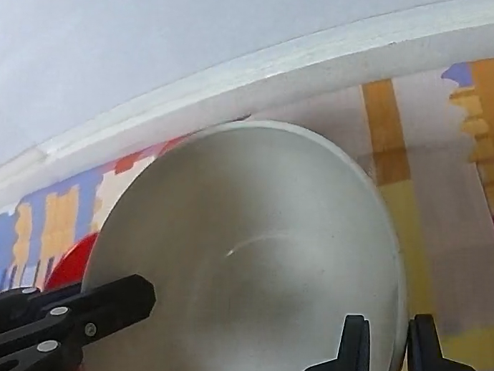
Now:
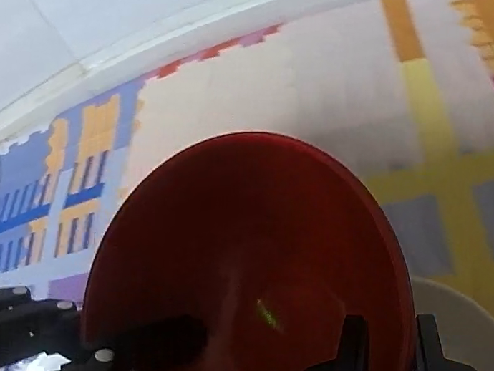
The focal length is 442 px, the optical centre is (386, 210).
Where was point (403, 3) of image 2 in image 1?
[390, 95]
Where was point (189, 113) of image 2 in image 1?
hidden
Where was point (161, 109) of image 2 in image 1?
hidden
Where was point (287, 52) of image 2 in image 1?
hidden
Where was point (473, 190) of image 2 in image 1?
out of view
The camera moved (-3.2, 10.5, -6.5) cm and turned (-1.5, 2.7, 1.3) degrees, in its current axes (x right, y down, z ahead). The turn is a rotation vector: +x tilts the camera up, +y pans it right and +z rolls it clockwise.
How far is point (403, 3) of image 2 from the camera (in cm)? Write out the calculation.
In image 1: (390, 95)
Lens distortion: too large to triangulate
Depth ≈ 40.4 cm
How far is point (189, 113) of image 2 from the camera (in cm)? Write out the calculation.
In image 1: hidden, so can't triangulate
Depth ≈ 39.1 cm
